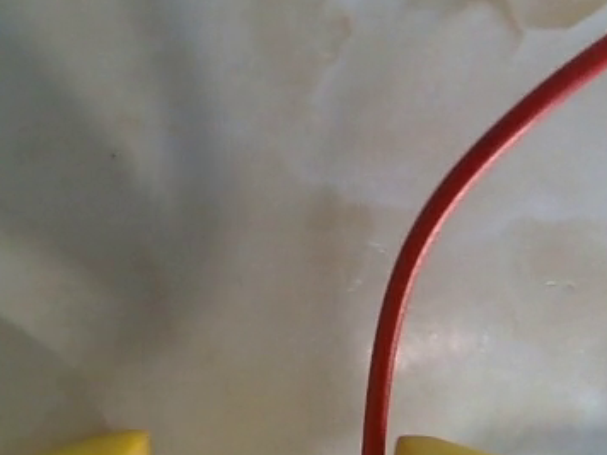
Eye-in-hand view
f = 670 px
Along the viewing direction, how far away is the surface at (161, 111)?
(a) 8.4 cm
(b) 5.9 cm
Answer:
a
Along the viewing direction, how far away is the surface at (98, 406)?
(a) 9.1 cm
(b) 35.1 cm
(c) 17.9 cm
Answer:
a
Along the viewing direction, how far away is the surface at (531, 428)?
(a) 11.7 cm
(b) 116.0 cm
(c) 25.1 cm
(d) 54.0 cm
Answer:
a
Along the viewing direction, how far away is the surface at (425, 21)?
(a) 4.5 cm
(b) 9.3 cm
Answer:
b
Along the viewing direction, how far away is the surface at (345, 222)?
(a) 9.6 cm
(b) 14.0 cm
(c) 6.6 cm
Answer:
a
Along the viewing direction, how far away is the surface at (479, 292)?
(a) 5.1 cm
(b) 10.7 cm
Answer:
b
